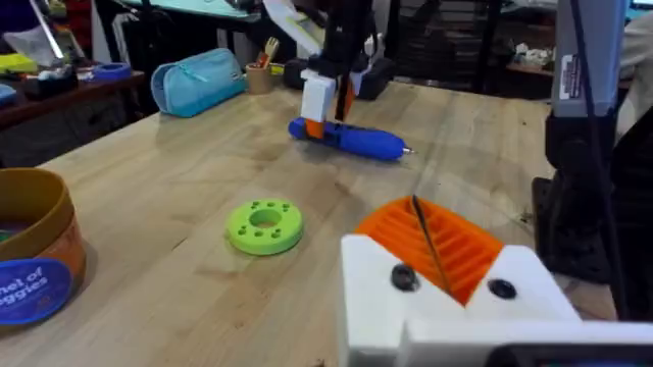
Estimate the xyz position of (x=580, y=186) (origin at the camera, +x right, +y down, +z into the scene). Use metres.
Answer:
(0.275, -0.001, 0.398)

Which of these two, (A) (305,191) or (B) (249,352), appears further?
(A) (305,191)

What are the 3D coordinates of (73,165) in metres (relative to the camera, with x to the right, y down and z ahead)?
(-0.392, -0.034, 0.584)

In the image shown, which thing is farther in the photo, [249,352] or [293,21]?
[293,21]

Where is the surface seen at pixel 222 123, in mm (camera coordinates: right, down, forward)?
(-198, -125, 731)

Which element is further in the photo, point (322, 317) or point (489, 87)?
point (489, 87)

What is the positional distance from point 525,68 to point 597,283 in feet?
5.25

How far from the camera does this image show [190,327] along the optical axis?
13.47 inches

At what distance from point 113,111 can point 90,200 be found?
8.272 feet

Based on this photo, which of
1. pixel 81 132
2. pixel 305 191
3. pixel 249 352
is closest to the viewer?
pixel 249 352

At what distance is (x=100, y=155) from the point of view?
61.5 cm

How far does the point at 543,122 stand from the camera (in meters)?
0.78

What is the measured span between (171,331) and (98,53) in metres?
3.09

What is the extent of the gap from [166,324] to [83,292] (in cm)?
10.4

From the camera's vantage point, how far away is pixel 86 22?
8.698 feet

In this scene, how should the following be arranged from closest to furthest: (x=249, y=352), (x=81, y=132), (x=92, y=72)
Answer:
1. (x=249, y=352)
2. (x=92, y=72)
3. (x=81, y=132)

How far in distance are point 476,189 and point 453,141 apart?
0.544ft

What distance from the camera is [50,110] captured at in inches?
44.04

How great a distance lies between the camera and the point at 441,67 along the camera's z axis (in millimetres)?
1807

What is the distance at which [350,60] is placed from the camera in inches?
21.13

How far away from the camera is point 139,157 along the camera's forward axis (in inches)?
24.07

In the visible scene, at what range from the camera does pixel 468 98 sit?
89.7cm

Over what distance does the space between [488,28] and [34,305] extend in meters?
1.75
